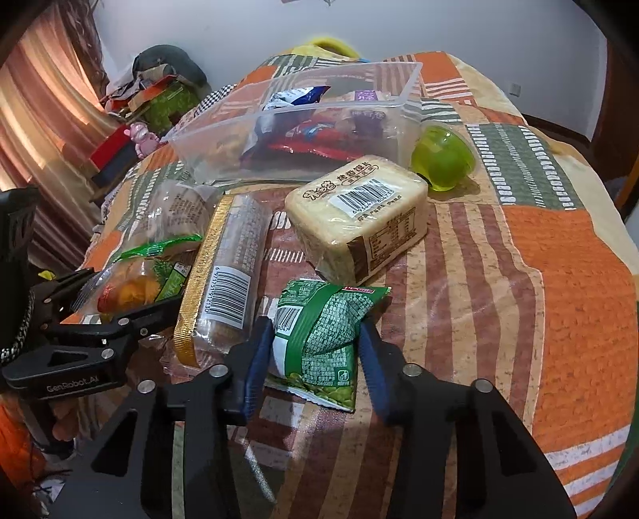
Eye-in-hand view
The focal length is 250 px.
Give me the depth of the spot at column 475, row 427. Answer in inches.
1.9 in
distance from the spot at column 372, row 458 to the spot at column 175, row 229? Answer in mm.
162 mm
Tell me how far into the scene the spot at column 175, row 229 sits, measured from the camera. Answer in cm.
13.8 cm
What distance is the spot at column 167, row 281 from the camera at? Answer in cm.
13.6 cm
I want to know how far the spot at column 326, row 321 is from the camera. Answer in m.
0.101 m
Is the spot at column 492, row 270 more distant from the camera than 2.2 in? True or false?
true
